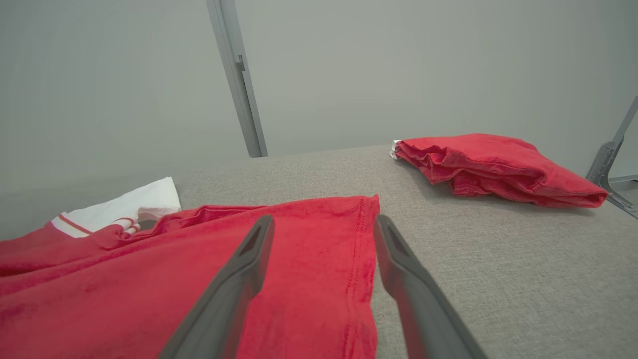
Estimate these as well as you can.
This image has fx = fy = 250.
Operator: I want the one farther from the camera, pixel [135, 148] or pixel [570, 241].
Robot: pixel [135, 148]
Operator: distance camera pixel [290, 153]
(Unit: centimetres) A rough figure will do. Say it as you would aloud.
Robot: seventy-one centimetres
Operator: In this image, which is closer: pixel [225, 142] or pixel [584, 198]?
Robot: pixel [584, 198]
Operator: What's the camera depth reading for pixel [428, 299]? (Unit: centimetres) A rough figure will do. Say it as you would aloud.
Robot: seven centimetres
